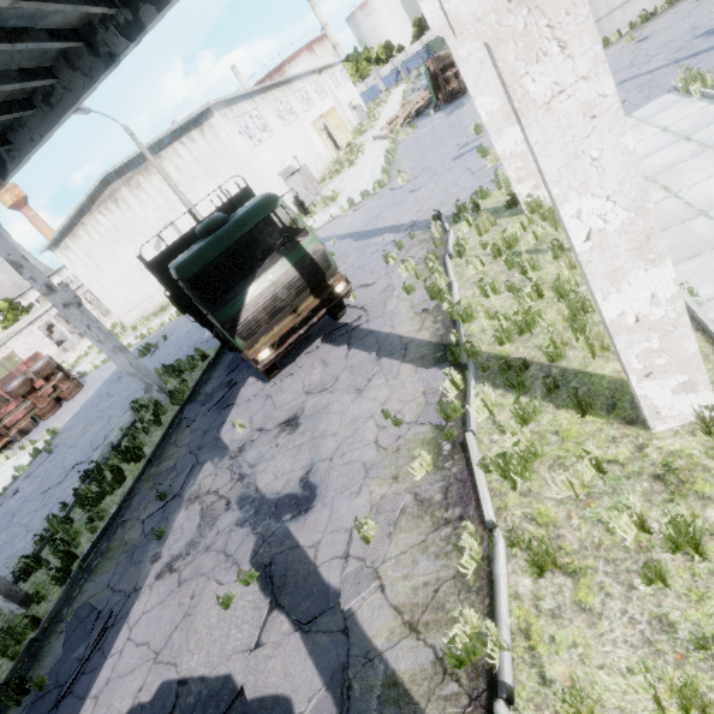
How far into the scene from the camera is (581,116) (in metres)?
3.26

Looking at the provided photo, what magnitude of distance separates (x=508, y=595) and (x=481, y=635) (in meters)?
0.52

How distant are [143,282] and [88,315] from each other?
65.9ft

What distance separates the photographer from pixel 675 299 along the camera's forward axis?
3.98 meters

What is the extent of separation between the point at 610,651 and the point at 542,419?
2.63 meters

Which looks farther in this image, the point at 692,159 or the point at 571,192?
the point at 692,159

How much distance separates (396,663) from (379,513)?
1801mm

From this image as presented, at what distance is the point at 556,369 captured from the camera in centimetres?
631

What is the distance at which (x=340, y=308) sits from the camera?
11.7m

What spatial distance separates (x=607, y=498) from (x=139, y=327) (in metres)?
33.2

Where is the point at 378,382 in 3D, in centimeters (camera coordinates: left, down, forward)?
(-39, 48, 865)

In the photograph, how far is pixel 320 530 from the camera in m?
6.51

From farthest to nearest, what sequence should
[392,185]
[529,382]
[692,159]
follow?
[392,185]
[692,159]
[529,382]

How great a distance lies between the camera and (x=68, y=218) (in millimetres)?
29193

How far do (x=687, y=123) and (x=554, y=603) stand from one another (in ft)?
33.0

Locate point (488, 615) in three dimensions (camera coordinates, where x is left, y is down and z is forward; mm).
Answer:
(-1239, 2452, 4392)

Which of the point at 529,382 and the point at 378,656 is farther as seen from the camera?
the point at 529,382

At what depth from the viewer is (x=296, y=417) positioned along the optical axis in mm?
9280

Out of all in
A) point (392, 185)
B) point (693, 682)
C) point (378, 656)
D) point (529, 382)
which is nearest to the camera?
point (693, 682)

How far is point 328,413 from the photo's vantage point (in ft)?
28.9

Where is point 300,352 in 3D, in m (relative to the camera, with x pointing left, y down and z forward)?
(1.52, -0.12, 11.91)

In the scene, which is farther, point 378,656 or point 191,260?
point 191,260

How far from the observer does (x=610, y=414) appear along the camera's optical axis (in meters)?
5.31
